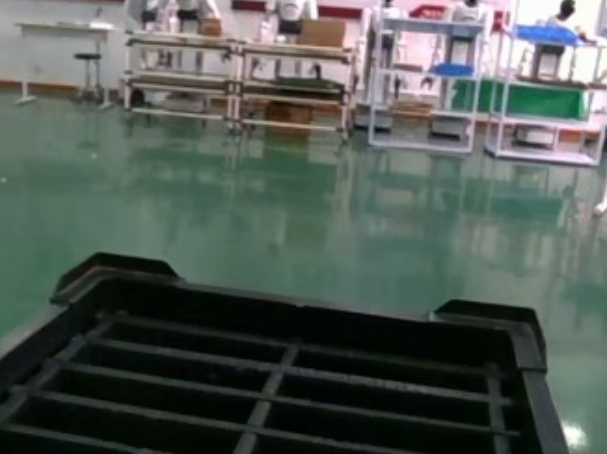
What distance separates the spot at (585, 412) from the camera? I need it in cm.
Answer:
227.5 cm
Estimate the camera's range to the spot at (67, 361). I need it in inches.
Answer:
18.4 in
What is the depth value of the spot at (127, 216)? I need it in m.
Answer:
3.881 m
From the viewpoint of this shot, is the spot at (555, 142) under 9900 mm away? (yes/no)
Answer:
Yes
